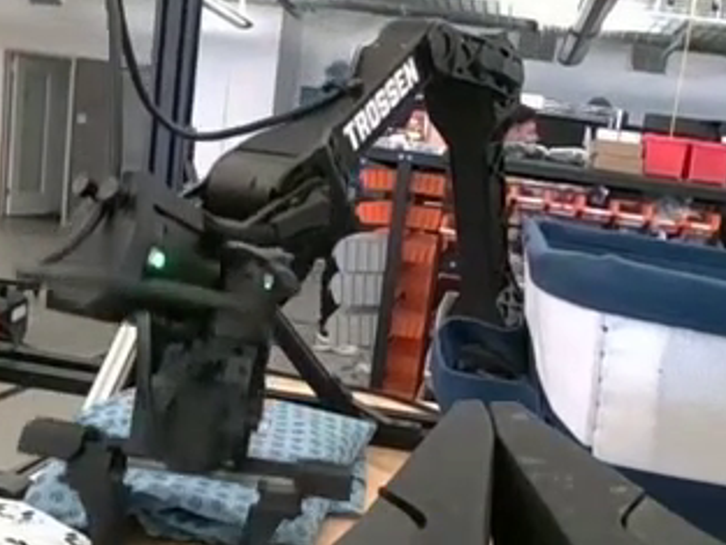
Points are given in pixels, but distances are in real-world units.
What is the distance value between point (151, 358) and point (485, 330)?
0.691ft

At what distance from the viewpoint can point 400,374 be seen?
8.614 ft

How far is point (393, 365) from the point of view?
8.651 feet

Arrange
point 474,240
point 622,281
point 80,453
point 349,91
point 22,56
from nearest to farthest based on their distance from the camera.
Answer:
point 622,281 < point 80,453 < point 349,91 < point 474,240 < point 22,56

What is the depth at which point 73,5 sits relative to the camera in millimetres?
4812

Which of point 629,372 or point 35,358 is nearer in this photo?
point 629,372

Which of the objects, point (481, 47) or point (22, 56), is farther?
point (22, 56)

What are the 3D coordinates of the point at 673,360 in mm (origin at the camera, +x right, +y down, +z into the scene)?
(58, 16, 136)

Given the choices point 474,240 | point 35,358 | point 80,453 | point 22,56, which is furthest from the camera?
point 22,56

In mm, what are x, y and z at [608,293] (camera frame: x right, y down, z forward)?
(47, 4, 141)

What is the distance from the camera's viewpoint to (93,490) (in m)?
0.41

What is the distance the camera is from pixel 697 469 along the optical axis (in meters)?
0.14

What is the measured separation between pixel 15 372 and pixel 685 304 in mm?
825

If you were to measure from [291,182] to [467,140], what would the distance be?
0.24m

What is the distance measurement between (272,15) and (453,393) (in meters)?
4.92

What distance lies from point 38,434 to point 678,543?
0.41 meters

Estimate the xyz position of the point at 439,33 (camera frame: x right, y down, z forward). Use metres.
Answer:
(0.057, -0.175, 0.556)

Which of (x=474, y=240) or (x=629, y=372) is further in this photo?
(x=474, y=240)

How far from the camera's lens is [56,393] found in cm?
81.4

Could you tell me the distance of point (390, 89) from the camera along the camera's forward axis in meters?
0.53

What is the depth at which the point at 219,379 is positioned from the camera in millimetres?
417

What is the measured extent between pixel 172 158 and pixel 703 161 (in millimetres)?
1710

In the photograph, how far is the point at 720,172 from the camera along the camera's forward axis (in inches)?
79.25
